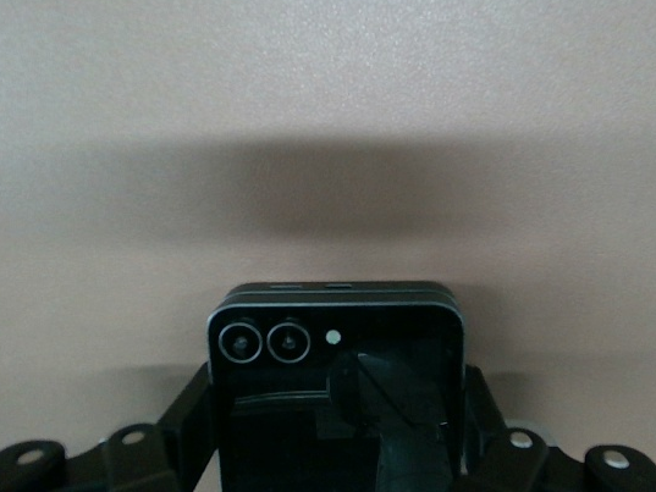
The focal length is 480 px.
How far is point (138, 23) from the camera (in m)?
0.128
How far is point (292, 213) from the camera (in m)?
0.138
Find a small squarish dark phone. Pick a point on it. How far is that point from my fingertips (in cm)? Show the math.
Where the fingertips would meet: at (341, 383), depth ~ 16.4 cm
Small squarish dark phone: at (336, 376), depth ~ 13.1 cm
Forward = object depth - fingertip depth = 13.1 - 16.4 = -3.3 cm
Right of the fingertips ~ 0.1 cm
Down from the fingertips ~ -1.5 cm
Distance = sqrt(forward**2 + right**2 + down**2) = sqrt((-3.3)**2 + 0.1**2 + (-1.5)**2) = 3.6 cm
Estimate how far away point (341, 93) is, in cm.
13.1
